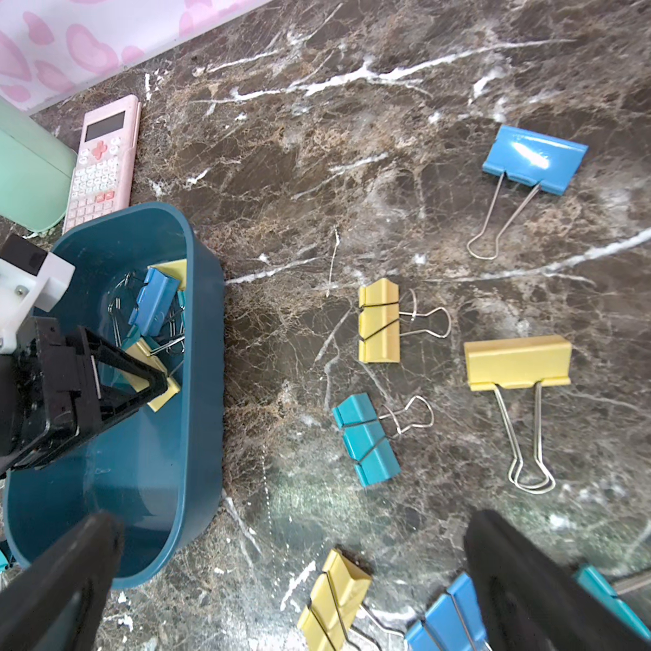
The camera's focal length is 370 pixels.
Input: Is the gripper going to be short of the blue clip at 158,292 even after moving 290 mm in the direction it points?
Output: No
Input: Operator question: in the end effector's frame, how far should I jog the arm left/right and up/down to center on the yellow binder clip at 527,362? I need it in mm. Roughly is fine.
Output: 135 mm right and 22 mm down
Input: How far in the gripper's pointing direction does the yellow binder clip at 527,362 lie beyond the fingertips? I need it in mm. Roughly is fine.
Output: About 115 mm
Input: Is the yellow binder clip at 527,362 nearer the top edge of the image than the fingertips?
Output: Yes
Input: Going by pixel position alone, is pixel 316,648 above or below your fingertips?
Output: Below
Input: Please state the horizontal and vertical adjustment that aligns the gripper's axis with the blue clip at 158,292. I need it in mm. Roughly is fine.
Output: 110 mm left and 26 mm down
